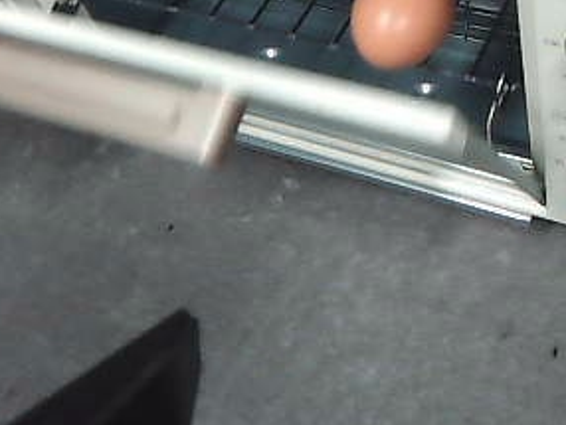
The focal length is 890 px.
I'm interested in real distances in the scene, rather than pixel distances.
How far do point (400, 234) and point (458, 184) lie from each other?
0.153 feet

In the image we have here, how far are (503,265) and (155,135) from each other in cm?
19.1

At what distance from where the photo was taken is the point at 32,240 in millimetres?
522

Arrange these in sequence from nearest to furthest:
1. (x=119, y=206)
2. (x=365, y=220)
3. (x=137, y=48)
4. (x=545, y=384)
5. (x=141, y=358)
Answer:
(x=141, y=358) → (x=137, y=48) → (x=545, y=384) → (x=365, y=220) → (x=119, y=206)

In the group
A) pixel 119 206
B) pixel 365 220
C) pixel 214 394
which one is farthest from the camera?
pixel 119 206

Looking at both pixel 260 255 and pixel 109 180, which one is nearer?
pixel 260 255

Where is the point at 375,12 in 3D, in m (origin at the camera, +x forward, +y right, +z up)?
(0.388, 0.040, 0.088)

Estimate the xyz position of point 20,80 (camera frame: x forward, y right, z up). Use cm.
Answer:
(36.4, -10.2, 5.3)

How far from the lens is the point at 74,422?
9.5 centimetres

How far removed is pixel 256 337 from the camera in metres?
0.450

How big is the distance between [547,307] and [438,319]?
52 millimetres

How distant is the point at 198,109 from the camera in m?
0.328

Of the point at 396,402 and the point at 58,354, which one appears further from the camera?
the point at 58,354

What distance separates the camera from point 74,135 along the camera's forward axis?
0.560 m

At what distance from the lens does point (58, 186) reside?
53.9cm

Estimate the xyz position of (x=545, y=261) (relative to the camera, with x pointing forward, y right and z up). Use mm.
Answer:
(429, 128, -25)

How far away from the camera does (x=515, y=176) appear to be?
40.0 centimetres

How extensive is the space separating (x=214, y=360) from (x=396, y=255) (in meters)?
0.102

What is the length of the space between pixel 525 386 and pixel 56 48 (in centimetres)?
24.7

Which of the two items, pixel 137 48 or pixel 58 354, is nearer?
pixel 137 48

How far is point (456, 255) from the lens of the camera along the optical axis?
44.3cm

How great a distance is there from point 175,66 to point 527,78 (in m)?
0.133

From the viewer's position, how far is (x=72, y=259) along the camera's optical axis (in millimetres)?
507
